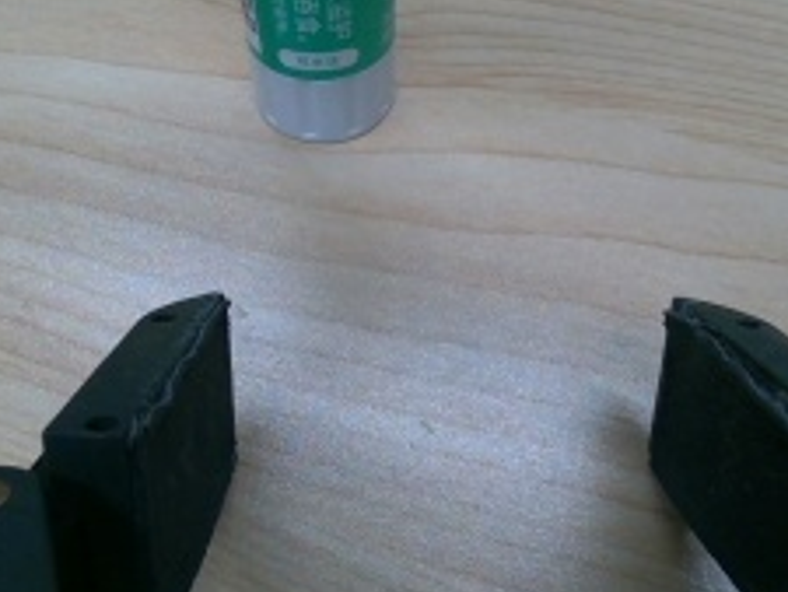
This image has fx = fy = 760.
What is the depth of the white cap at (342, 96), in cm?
12.8
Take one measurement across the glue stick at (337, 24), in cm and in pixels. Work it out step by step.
Actual span ≈ 2.2 cm
Endpoints: (246, 24), (390, 24)
Span in the image = 390 − 246 = 144 px
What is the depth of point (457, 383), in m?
0.111
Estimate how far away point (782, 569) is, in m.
0.069
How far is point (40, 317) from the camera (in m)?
0.116
